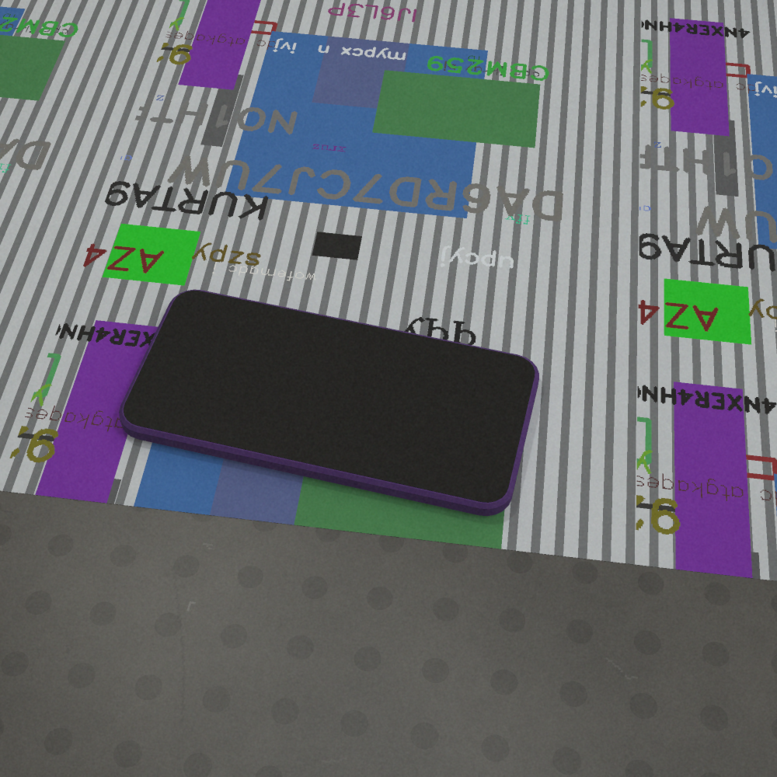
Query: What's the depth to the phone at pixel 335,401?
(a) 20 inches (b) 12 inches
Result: a
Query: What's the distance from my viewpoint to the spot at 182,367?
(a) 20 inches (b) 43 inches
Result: a
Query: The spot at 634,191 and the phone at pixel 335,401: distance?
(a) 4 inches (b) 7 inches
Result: b
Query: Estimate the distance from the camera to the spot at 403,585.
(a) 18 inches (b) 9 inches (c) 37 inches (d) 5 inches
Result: a
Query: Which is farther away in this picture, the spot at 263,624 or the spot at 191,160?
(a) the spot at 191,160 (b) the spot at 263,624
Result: a
